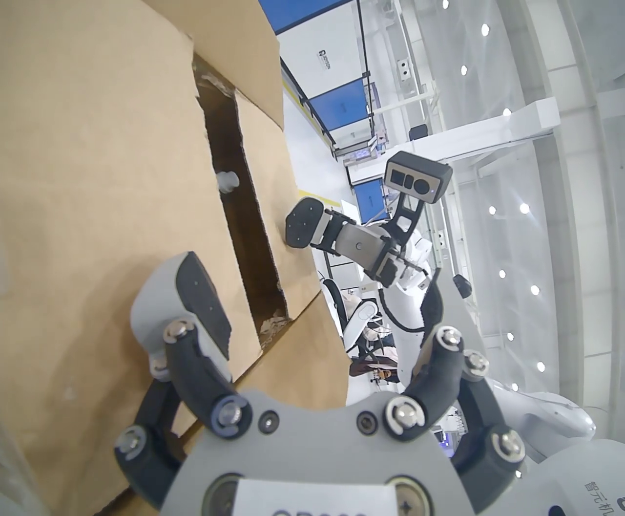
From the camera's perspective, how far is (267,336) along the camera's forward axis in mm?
205

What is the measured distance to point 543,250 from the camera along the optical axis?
4.507 metres

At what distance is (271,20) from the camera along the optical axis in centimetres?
214.2

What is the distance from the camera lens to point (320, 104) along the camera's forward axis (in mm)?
3666

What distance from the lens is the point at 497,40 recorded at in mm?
3838

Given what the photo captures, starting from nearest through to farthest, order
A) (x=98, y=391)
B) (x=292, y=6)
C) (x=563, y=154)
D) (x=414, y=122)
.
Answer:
1. (x=98, y=391)
2. (x=292, y=6)
3. (x=563, y=154)
4. (x=414, y=122)

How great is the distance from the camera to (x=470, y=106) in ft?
15.847

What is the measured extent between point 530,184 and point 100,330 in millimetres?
6278

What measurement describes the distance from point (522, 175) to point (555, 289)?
2.433m

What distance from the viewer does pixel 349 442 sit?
5.3 cm

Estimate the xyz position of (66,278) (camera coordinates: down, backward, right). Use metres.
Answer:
(0.007, -0.075, -0.087)

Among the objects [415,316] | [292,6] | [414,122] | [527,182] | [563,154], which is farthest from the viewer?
[414,122]

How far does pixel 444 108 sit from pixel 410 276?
640.8 cm

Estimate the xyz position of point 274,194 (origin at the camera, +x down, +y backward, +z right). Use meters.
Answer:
(-0.072, -0.261, -0.050)

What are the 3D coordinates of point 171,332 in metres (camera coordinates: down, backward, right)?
(0.024, -0.074, -0.048)

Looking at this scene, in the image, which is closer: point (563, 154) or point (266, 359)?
point (266, 359)

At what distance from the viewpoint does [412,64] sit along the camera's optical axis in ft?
16.077

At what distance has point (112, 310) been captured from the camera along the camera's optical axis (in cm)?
8.7

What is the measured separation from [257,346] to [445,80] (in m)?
6.773

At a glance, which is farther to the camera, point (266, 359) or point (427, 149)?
point (427, 149)

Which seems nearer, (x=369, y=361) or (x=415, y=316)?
(x=415, y=316)

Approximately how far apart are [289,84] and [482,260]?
18.958ft

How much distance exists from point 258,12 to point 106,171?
28.4 centimetres
